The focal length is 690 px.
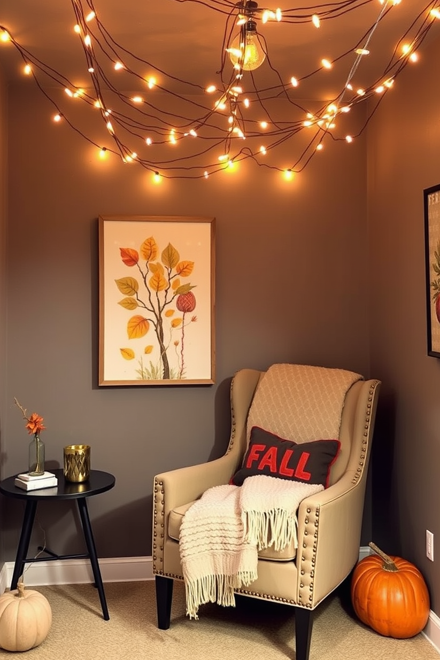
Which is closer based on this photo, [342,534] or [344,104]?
[342,534]

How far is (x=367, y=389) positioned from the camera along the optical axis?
3.24m

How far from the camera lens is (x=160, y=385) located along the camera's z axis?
3.56m

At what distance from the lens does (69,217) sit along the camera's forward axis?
11.6 feet

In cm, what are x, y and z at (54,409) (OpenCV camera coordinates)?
(-84, 40, 350)

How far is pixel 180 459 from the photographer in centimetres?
360

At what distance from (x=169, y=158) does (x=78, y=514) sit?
1.89 metres

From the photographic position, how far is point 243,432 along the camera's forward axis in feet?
11.5

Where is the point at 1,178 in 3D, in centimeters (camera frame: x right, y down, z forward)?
(-104, -72, 329)

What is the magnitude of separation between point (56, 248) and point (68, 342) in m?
0.48

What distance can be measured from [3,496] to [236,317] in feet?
4.85

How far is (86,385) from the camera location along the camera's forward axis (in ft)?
11.6

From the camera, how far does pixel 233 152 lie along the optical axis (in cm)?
364

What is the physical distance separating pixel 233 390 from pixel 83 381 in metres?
0.76

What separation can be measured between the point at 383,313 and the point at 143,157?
1466mm

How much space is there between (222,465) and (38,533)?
1012 mm

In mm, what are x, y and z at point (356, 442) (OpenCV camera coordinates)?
(625, 515, 3200)

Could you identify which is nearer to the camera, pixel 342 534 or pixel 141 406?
pixel 342 534

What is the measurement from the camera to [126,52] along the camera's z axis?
301 cm

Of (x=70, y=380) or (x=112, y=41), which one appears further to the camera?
(x=70, y=380)

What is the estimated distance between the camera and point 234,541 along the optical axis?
2738mm
